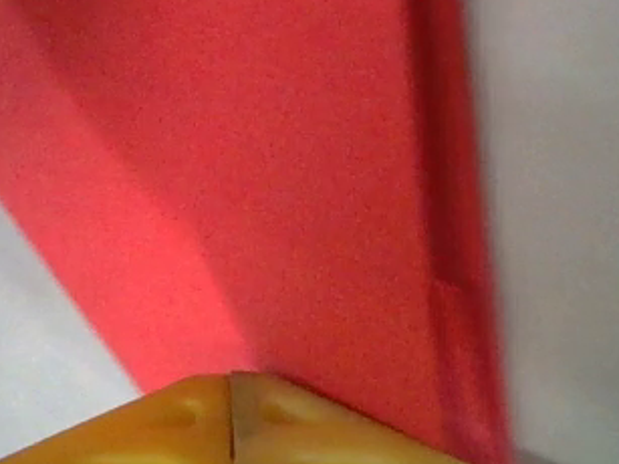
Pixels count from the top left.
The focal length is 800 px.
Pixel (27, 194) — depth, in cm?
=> approx. 12 centimeters
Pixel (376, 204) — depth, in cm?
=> approx. 8 centimeters
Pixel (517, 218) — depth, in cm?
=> approx. 7 centimeters
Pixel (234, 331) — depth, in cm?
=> approx. 10 centimeters
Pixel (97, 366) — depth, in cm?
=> approx. 14 centimeters
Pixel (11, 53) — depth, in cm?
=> approx. 11 centimeters
